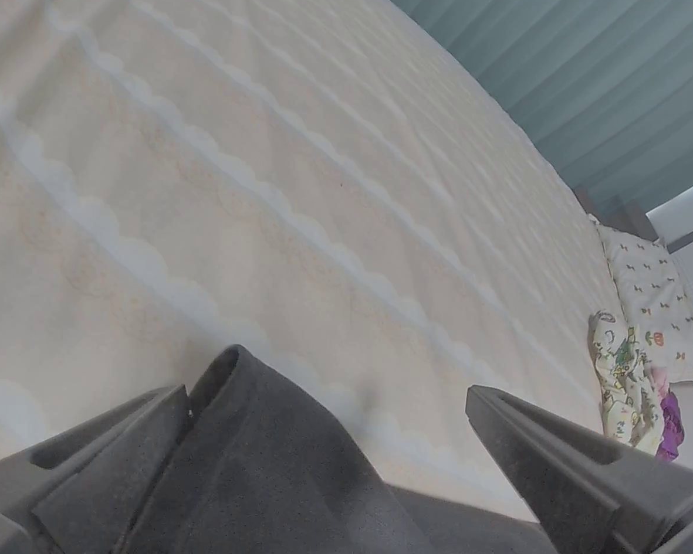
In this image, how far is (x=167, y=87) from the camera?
150 millimetres

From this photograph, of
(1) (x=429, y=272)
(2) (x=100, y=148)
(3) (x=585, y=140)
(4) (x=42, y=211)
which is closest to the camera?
(4) (x=42, y=211)

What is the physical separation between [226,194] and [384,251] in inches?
4.34

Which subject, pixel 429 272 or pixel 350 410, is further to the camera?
pixel 429 272

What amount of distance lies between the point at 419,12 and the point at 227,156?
1357mm

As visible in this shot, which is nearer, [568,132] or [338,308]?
[338,308]

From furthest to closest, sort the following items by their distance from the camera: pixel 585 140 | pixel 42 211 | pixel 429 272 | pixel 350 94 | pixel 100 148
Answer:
pixel 585 140
pixel 350 94
pixel 429 272
pixel 100 148
pixel 42 211

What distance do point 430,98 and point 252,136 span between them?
374 millimetres

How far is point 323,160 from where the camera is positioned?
0.21 meters

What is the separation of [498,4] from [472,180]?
1146 mm

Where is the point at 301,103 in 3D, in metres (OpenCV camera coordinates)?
(-0.036, -0.140, 0.221)

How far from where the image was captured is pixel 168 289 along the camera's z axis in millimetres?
117

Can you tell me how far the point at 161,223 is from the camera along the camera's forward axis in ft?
0.41

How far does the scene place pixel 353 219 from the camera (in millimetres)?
203

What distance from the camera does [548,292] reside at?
1.276 ft

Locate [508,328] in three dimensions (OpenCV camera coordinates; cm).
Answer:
(15.5, 5.1, 27.6)

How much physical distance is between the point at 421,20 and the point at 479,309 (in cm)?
133.4

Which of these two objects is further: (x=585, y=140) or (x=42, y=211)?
(x=585, y=140)

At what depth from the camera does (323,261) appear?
0.17 metres

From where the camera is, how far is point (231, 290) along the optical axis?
13.5cm

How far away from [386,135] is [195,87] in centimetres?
18.4

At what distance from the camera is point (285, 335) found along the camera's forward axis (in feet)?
0.47

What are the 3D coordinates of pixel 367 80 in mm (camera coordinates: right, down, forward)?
(27, -231, 317)
